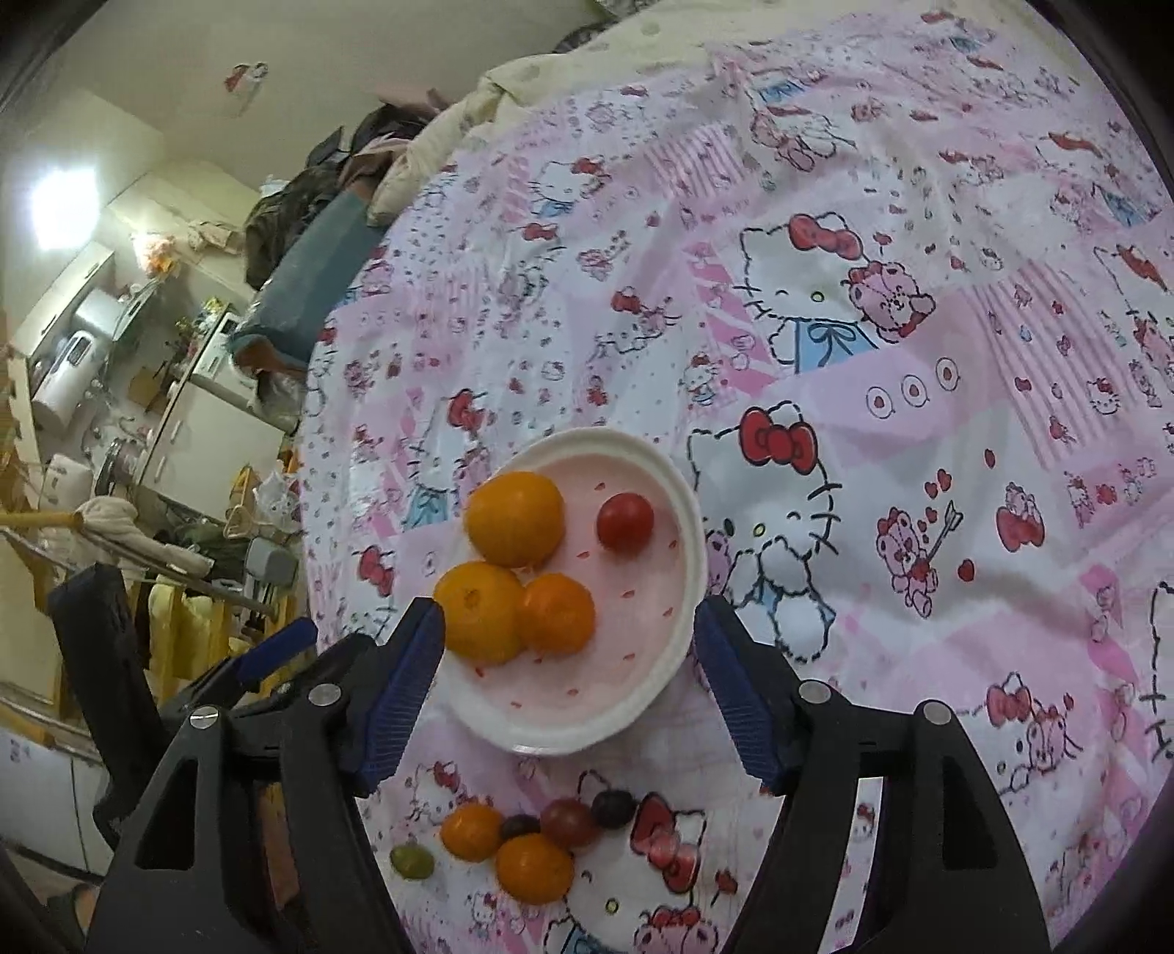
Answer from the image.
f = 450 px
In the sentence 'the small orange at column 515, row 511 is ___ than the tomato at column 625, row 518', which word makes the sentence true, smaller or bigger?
bigger
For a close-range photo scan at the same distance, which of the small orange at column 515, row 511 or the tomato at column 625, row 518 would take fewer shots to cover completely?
the tomato
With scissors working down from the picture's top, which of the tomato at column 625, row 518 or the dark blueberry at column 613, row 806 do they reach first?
the tomato
